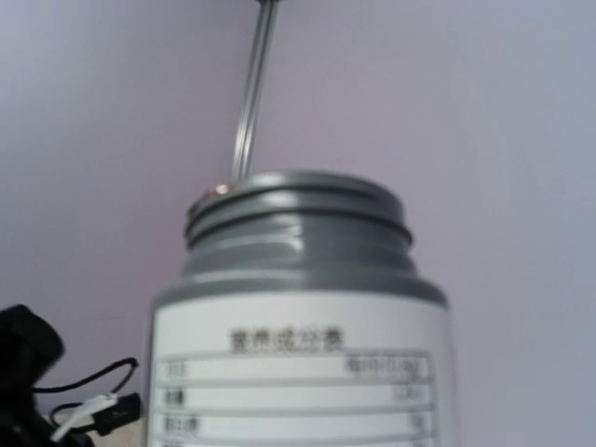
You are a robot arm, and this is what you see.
Distance of the spot at pixel (x=131, y=155) relative to the spot at pixel (x=158, y=198)? In cm, please. No need to be exact. Just the number.
Answer: 11
Distance of the spot at pixel (x=445, y=179) relative to the spot at pixel (x=371, y=60)? In cm, please. No need to be exact. Just the number.
Answer: 28
Distance of the spot at pixel (x=397, y=103) relative to the spot at pixel (x=91, y=27)? In cm, please. No need to be exact. Just the number.
Answer: 58
How far away does the spot at pixel (x=371, y=60) sit from the point where this was shot? In cm, please. No need to be exact. Just the number.
Answer: 84
Which one is less deep in the scene, the spot at pixel (x=445, y=179) or the spot at pixel (x=158, y=198)?
Answer: spot at pixel (x=445, y=179)
